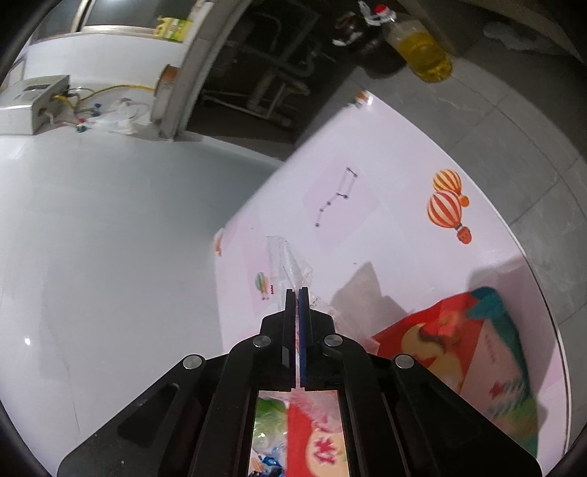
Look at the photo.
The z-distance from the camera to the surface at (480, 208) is 0.12 m.
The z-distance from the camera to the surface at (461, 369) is 0.10 m.
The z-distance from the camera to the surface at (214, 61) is 0.64 m.
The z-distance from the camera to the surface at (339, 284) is 0.22 m.
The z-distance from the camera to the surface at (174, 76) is 0.76 m.
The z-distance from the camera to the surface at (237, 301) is 0.44 m.
